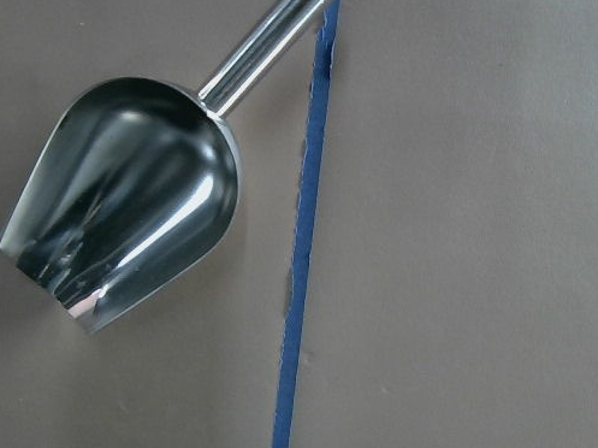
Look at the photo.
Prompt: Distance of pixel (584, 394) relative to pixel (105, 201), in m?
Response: 0.288 metres.

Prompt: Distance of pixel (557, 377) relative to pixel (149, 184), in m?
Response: 0.252 metres.

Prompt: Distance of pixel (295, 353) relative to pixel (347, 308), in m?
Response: 0.040 metres.

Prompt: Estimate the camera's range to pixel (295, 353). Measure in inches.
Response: 12.7 inches.

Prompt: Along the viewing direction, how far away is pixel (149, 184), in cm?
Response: 28.1 centimetres.

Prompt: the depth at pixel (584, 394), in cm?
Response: 32.2 centimetres.

